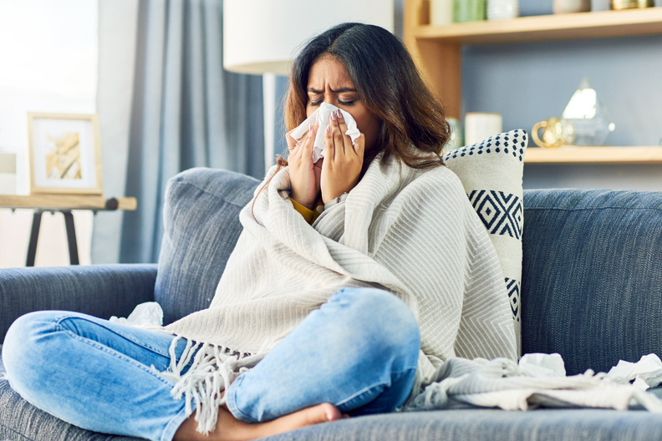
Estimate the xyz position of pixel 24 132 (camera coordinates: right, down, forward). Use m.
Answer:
(-1.01, -0.29, 3.23)

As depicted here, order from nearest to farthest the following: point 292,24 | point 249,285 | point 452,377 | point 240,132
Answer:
point 452,377, point 249,285, point 292,24, point 240,132

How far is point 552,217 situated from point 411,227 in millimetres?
346

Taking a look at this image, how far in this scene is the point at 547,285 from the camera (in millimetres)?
1754

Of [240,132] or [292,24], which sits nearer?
[292,24]

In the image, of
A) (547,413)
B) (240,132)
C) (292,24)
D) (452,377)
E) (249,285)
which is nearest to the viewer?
(547,413)

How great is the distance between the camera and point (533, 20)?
10.3 feet

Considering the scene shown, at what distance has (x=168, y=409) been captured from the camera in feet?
4.46

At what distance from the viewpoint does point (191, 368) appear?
1.54m

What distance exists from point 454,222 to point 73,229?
5.11ft

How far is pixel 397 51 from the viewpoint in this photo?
1812 mm

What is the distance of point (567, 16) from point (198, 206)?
1.53m

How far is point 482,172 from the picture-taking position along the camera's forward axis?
177 cm

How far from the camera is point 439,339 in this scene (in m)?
1.52

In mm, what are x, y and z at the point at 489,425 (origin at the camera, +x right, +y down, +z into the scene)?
(176, 228, 1106)

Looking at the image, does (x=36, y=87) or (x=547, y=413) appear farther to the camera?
(x=36, y=87)

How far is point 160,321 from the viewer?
201 cm

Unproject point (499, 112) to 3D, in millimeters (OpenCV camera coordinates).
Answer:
(592, -381, 3499)

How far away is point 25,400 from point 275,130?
232cm

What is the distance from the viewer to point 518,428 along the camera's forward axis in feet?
3.57

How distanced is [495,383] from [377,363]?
179 millimetres

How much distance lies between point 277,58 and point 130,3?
2.05ft

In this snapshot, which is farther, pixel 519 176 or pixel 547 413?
pixel 519 176
